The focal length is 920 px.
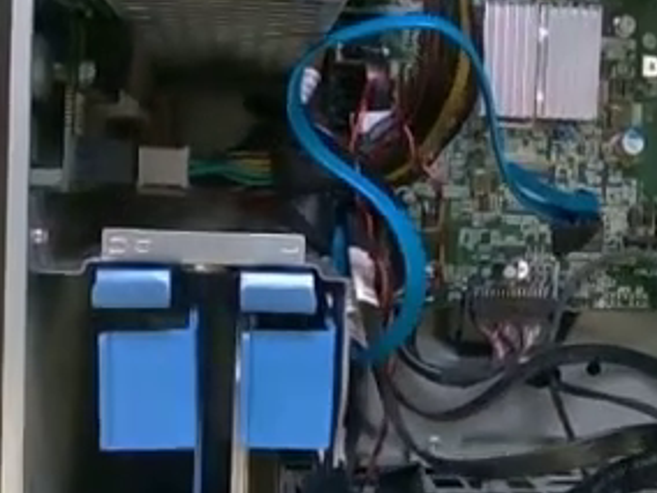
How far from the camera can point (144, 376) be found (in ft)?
0.646

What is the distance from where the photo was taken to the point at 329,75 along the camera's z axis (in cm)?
30.7

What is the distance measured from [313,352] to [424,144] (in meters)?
0.103

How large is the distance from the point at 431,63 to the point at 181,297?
0.118m

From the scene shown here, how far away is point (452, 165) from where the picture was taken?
0.339m

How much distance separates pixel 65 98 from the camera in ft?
0.677

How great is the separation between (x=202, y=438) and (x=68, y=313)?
0.043 metres

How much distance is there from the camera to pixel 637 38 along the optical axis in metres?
0.344

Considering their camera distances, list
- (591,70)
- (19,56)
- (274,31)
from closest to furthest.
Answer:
(19,56) → (274,31) → (591,70)

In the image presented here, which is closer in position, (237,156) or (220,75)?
(237,156)

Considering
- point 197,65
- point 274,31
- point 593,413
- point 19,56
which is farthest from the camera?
point 593,413

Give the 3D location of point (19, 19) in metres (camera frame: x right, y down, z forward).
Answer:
(-0.061, -0.045, 0.176)

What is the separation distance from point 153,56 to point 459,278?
139 mm

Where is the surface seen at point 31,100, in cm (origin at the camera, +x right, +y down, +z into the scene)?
(-6.0, -2.9, 18.2)

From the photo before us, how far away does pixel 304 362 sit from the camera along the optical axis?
20.0 centimetres

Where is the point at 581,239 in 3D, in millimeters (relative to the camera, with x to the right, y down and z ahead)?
(93, -3, 342)

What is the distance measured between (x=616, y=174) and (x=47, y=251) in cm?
22.9

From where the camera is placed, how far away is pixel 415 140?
281mm

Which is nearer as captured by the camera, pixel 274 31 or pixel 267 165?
pixel 274 31

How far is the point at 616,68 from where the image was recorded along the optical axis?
1.127 ft

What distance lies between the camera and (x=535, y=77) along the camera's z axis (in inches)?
13.19

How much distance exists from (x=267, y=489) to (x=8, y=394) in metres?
0.062

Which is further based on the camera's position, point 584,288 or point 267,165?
point 584,288
